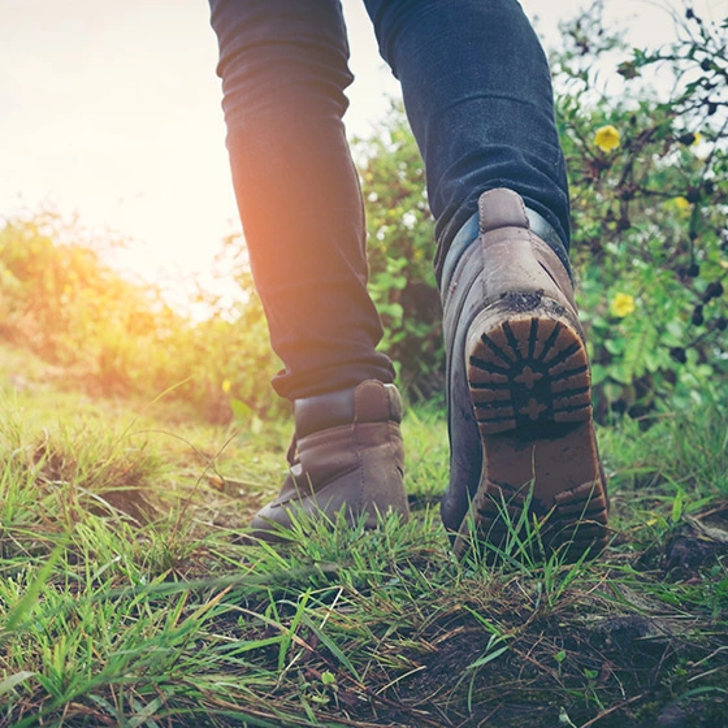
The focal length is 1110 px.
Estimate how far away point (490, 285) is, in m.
0.886
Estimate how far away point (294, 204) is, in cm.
108.0
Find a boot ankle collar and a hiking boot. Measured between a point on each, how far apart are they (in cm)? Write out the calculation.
Boot ankle collar: at (473, 235), depth ≈ 94.5 cm
Hiking boot: at (519, 390), depth ≈ 86.3 cm
Offset in the image plane ≈ 13.2 cm
Depth offset = 94.5 − 86.3 = 8.2 cm
Total distance = √(offset in the image plane² + depth offset²) = √(13.2² + 8.2²) = 15.5 cm
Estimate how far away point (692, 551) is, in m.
0.981
